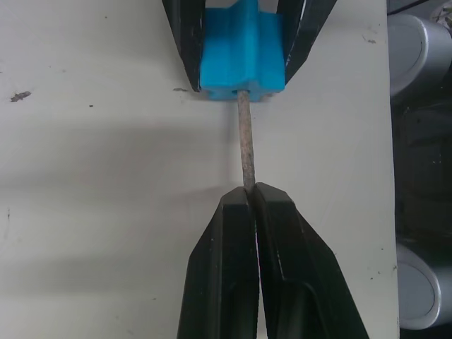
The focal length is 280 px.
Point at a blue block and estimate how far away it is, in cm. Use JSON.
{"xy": [242, 53], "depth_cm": 8.8}
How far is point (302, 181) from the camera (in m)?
0.12
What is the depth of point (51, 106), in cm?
10.2
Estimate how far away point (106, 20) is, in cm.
10.8
